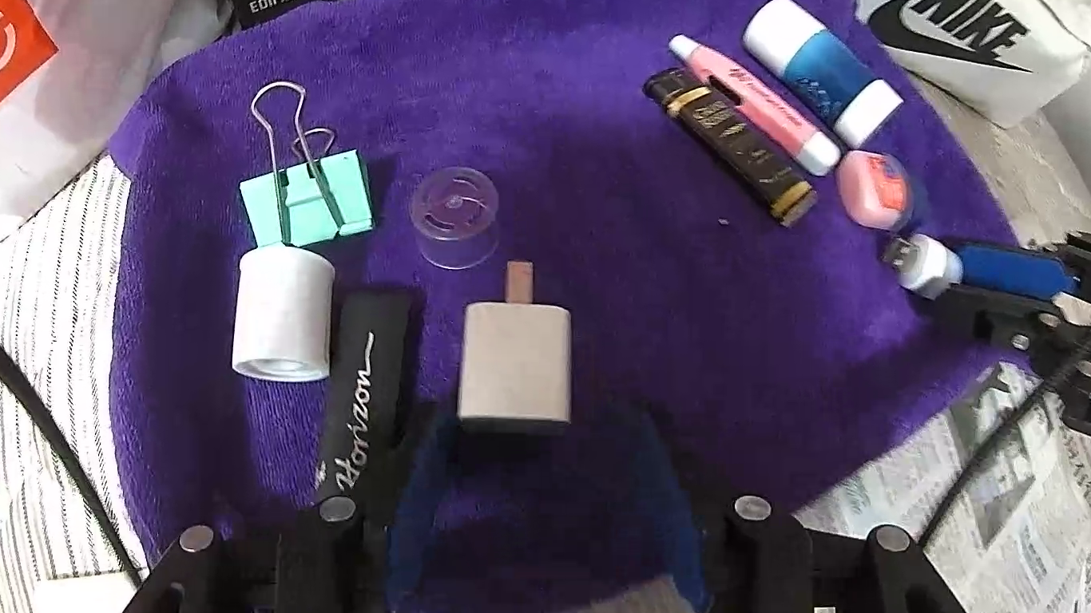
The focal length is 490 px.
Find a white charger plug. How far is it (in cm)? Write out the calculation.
Position in the image: (517, 367)
Edges: (461, 346), (571, 348)
Apparent size = √((571 − 461)² + (348 − 346)²) = 110 px
Actual size ≈ 2.6 cm
Depth = focal length × actual size / apparent size = 490 × 2.6 / 110 = 11.6 cm
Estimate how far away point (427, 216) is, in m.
0.139
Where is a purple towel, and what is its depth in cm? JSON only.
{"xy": [593, 135], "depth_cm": 17.7}
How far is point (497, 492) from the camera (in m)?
0.126
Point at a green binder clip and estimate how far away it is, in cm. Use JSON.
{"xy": [313, 207], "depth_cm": 14.3}
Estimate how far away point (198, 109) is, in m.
0.146
